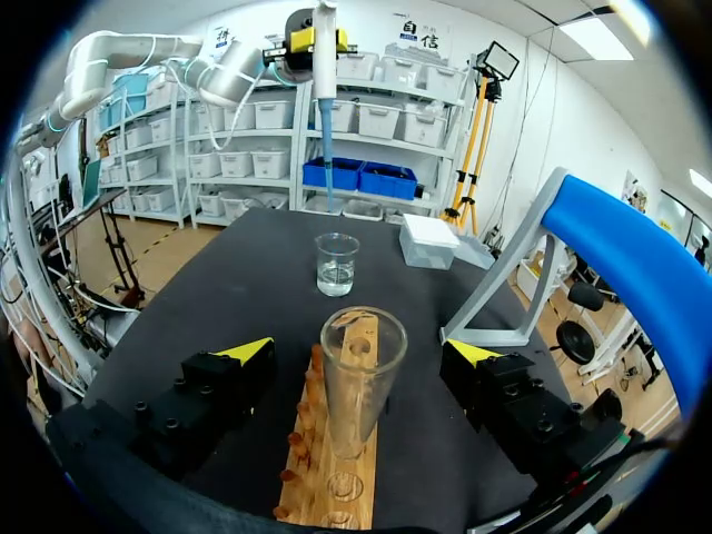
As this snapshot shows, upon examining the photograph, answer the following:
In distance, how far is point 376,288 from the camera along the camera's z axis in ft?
1.323

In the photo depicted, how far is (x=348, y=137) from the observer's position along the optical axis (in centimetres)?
149.2

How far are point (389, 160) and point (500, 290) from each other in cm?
193.4

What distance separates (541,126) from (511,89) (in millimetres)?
537

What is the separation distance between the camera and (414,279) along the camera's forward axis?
439 mm

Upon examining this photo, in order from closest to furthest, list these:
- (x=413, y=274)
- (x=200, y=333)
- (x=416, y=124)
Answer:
1. (x=200, y=333)
2. (x=413, y=274)
3. (x=416, y=124)

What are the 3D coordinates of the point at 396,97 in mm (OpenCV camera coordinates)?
(301, -1369, 1615)

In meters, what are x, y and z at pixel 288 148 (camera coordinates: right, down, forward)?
(-0.683, -1.060, 1.977)

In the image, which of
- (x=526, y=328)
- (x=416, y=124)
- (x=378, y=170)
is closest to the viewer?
(x=526, y=328)

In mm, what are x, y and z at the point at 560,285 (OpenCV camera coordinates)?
(1836, 232, 1572)

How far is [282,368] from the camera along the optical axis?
0.815 ft

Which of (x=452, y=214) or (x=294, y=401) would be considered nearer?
(x=294, y=401)

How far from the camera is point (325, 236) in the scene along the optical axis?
0.365 m

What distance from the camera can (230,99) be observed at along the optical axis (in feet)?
1.114

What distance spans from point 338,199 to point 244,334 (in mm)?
1937

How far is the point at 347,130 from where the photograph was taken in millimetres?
1485

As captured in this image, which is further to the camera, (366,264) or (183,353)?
(366,264)

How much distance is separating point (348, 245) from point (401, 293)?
0.124m

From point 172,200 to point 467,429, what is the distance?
10.699 ft

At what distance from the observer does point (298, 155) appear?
161.2 centimetres

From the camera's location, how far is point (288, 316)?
1.055 feet

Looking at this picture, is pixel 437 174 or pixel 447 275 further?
pixel 437 174

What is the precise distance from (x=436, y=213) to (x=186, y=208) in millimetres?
2576
